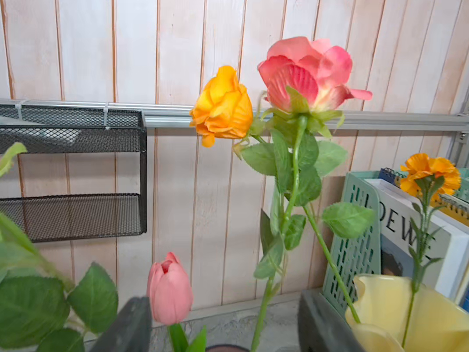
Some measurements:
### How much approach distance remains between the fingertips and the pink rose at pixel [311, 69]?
It's 12.4 centimetres.

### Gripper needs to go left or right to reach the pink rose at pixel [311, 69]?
I'd say right.

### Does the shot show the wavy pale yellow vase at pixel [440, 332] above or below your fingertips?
The wavy pale yellow vase at pixel [440, 332] appears below the fingertips in the shot.

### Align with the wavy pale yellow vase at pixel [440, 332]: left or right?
Pretty sure it's right.

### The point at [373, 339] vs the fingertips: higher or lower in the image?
The point at [373, 339] is lower in the image.

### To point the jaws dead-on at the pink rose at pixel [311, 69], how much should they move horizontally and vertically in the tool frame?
Go 5.6 centimetres to the right and 4.0 centimetres up.

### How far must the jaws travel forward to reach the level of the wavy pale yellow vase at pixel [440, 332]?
Approx. 14.7 centimetres.

